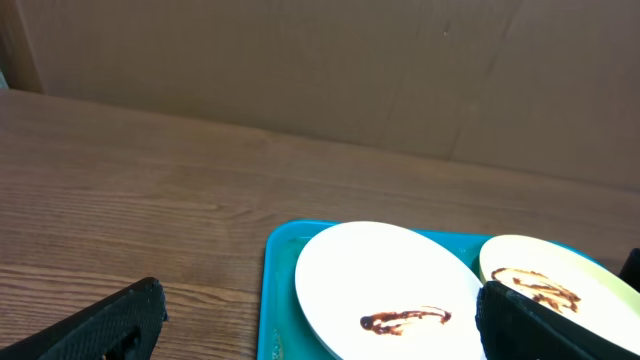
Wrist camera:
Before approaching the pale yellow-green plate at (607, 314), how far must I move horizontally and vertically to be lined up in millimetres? right: 302 millimetres, down: 204 millimetres
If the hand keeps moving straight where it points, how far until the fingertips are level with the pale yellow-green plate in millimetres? around 173 millimetres
